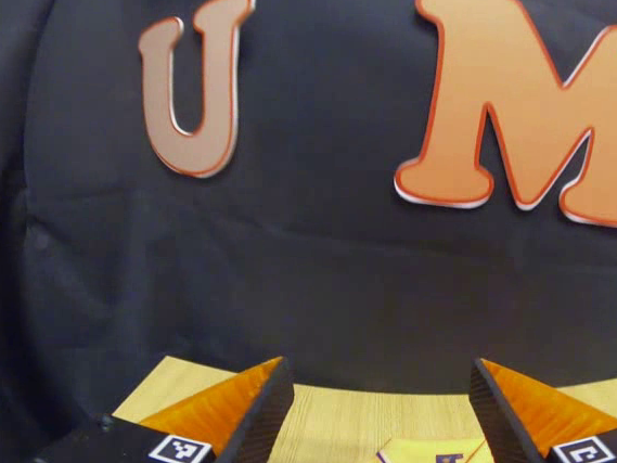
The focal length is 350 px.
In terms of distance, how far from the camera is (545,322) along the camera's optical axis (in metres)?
0.41

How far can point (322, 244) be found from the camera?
0.46 meters

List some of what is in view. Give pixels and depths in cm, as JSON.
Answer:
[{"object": "wooden table", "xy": [329, 429], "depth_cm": 44.2}]

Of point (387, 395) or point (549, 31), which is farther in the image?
point (387, 395)

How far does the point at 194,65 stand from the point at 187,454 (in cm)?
49.2

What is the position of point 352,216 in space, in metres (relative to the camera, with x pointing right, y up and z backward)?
(0.055, 0.021, -0.428)

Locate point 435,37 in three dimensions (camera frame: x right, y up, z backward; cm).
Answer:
(12.4, 23.7, -29.8)

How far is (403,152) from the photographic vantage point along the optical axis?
1.216 ft

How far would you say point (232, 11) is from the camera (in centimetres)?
35.8

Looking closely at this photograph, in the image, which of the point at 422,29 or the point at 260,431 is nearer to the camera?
the point at 260,431

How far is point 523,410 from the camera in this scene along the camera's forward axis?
3.26 inches

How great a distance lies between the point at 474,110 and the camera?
318 millimetres

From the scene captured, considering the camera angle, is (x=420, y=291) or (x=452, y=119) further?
(x=420, y=291)

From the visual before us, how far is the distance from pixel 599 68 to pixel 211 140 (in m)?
0.49

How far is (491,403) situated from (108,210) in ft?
2.03

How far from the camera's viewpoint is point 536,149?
31.1 centimetres

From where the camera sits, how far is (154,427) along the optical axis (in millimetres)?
87

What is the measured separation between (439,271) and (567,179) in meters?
0.21
